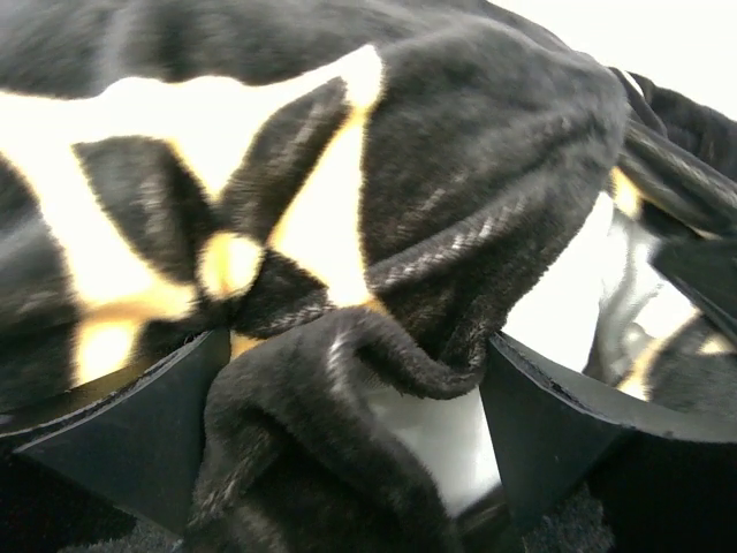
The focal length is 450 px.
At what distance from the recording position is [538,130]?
132mm

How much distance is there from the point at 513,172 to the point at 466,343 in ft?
0.166

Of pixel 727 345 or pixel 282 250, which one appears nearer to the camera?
pixel 282 250

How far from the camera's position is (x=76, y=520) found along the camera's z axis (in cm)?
7.3

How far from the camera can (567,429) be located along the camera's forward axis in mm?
81

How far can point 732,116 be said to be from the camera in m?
0.308

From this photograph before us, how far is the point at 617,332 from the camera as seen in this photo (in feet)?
0.662

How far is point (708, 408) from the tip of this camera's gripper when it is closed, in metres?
0.148

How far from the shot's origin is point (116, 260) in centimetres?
10.8

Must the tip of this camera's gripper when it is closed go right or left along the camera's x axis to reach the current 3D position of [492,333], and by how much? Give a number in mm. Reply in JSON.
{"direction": "right", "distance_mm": 41}

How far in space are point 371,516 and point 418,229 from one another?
82 mm

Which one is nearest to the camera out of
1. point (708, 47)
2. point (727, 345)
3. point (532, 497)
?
point (532, 497)

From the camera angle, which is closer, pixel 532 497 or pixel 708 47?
pixel 532 497

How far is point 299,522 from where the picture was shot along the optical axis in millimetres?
125

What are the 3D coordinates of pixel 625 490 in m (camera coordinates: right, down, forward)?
(0.037, 0.029, 0.063)

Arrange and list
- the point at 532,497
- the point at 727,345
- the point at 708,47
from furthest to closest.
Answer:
1. the point at 708,47
2. the point at 727,345
3. the point at 532,497

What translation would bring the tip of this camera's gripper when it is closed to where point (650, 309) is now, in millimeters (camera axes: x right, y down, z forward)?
(135, -5, 55)

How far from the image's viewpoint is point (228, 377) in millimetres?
117

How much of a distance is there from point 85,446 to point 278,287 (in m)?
0.057

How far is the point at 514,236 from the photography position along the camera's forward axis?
12.7 cm

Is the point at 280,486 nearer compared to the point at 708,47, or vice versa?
the point at 280,486

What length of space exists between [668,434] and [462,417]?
93mm

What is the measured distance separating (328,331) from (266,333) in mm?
20

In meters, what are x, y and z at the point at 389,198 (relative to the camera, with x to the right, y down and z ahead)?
(0.006, -0.022, 0.122)

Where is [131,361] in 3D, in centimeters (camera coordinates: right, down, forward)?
(-5.9, 2.0, 11.4)

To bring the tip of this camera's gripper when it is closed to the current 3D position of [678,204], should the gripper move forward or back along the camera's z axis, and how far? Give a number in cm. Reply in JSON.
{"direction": "forward", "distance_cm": 5.4}

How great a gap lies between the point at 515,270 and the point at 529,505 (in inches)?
2.38
